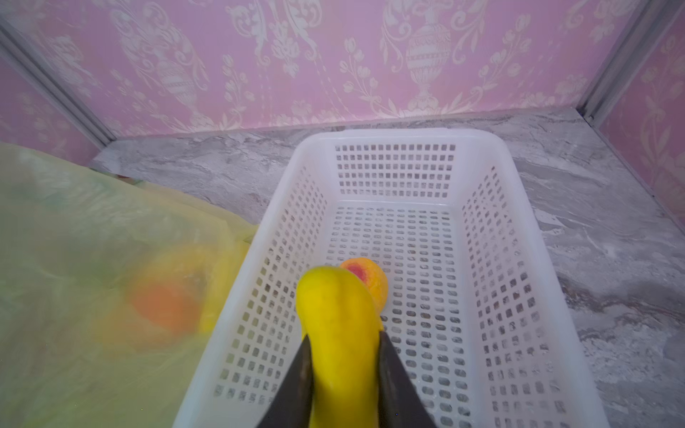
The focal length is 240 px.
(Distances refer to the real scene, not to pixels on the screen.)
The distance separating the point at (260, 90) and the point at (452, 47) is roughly 0.404 m.
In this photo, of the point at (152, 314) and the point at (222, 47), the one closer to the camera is the point at (152, 314).
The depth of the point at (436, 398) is 0.234 m.
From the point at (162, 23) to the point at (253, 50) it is 0.178 m.
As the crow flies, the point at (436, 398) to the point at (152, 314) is 0.278 m.
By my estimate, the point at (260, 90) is 0.547 m from the camera.
